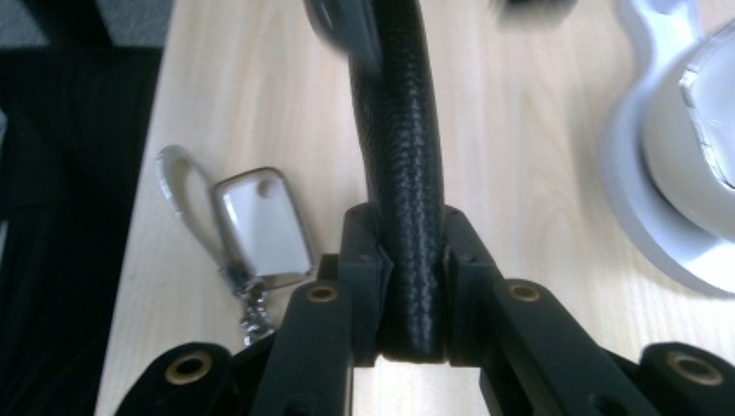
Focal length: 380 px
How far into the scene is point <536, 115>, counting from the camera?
26.2 cm
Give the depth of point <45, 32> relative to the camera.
34.8 cm
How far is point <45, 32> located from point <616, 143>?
48.9 cm
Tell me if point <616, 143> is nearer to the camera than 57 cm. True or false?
true
